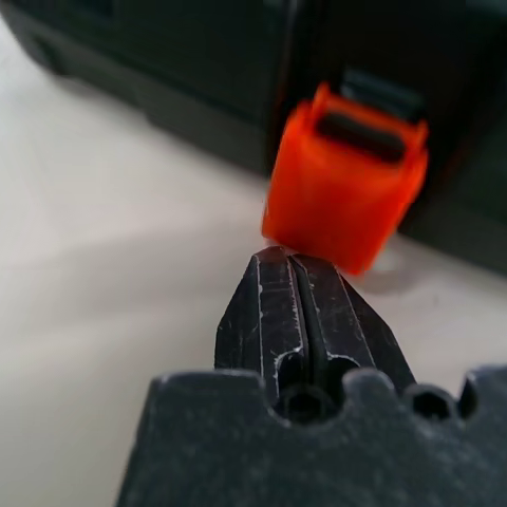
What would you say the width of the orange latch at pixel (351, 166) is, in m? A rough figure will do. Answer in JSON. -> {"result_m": 0.03}
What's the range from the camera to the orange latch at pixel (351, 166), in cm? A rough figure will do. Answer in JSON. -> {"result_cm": 8}
